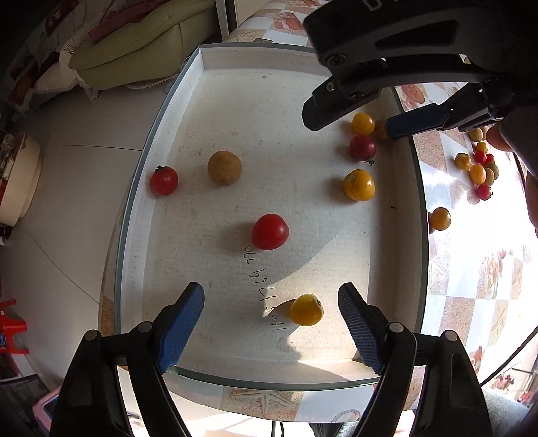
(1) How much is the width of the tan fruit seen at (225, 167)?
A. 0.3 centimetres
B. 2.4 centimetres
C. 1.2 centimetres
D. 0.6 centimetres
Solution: B
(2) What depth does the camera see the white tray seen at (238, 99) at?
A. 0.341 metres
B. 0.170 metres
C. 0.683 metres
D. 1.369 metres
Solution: B
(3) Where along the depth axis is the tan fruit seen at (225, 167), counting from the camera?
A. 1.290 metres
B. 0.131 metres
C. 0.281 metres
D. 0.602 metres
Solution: B
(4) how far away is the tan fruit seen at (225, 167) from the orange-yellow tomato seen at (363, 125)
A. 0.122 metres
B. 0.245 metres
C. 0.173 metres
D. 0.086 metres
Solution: A
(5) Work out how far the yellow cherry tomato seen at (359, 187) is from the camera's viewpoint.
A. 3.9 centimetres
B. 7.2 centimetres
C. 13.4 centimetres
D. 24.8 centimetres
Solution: C
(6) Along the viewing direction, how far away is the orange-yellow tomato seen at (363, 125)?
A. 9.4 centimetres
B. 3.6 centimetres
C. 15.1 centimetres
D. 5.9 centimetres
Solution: C
